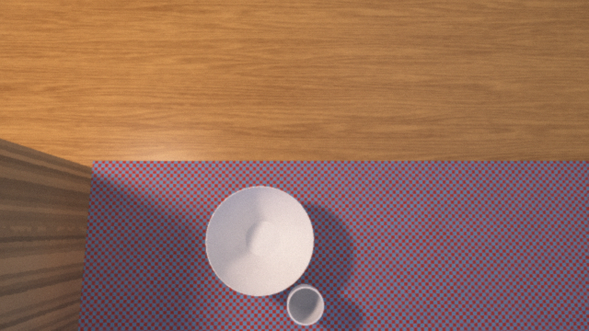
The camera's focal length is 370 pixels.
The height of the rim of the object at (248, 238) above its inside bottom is 0.104 meters.
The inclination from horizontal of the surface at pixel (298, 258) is 57°.
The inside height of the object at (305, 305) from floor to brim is 0.095 meters.
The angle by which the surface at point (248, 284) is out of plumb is 31°.
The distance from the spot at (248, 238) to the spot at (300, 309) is 0.204 meters.
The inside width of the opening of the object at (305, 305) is 0.071 meters.
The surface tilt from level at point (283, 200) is 59°.
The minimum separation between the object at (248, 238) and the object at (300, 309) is 0.015 meters.
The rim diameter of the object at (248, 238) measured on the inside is 0.229 meters.
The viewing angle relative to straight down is 10°.
